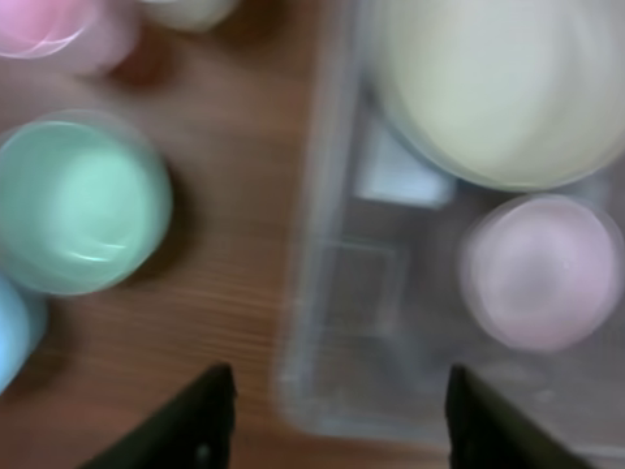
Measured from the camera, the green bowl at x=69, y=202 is 34.7 cm away.
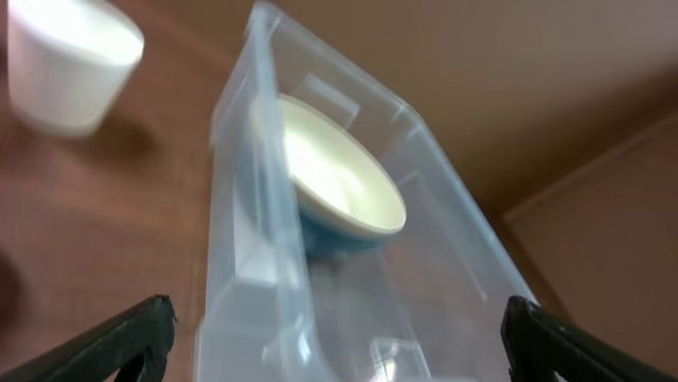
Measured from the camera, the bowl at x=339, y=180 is 42.9 cm away.
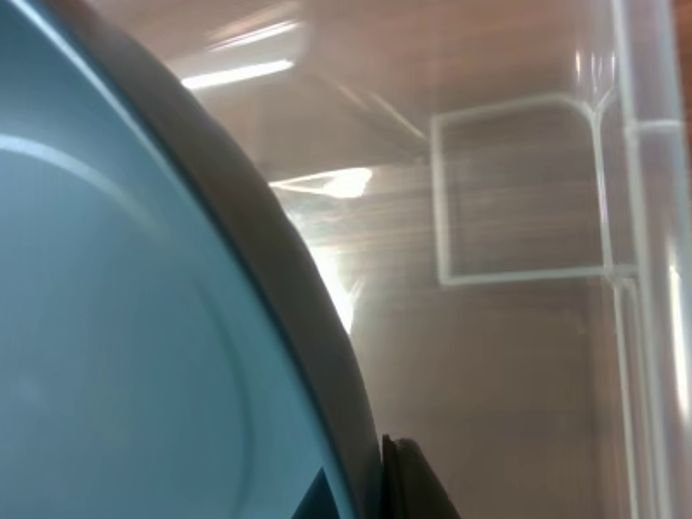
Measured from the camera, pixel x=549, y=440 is 23.0 cm away.
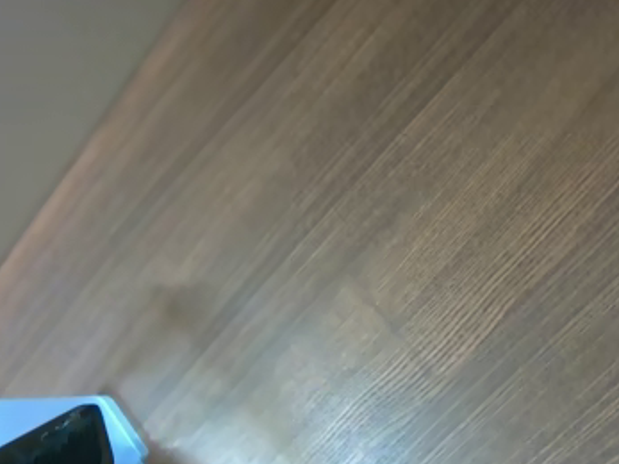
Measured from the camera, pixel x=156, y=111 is 52.5 cm away.
